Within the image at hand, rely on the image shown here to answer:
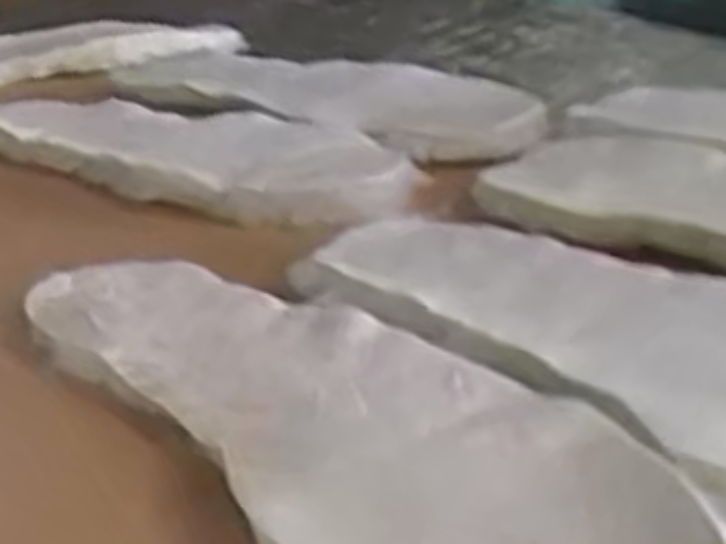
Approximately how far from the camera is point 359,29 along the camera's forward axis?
3.807 ft

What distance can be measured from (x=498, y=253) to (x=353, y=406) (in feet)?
0.398

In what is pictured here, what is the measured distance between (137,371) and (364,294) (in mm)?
79

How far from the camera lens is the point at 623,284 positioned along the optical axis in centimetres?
43.2

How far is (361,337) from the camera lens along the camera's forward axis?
40.2 centimetres

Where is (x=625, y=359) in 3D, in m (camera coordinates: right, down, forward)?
(0.072, 0.025, 0.389)

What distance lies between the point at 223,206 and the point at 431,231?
0.109m

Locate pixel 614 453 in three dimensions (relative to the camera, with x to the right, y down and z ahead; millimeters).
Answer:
(60, 44, 333)

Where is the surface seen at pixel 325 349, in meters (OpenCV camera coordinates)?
(-0.012, 0.024, 0.401)

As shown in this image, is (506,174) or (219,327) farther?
(506,174)

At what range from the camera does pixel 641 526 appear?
29.8cm

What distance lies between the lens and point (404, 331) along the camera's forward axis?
0.407 meters

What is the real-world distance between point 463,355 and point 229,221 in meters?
0.192

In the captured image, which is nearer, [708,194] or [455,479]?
[455,479]

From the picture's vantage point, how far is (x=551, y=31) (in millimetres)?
1128

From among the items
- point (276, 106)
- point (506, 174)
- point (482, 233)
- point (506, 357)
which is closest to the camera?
point (506, 357)

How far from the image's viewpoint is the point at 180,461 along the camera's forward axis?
0.373 m

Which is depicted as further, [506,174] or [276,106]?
[276,106]

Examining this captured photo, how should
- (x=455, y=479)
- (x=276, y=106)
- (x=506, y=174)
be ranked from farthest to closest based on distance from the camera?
(x=276, y=106) → (x=506, y=174) → (x=455, y=479)

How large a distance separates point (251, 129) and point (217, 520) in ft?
1.113

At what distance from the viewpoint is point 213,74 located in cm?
75.3

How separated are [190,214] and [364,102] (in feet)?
0.456

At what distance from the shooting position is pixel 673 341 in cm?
39.1
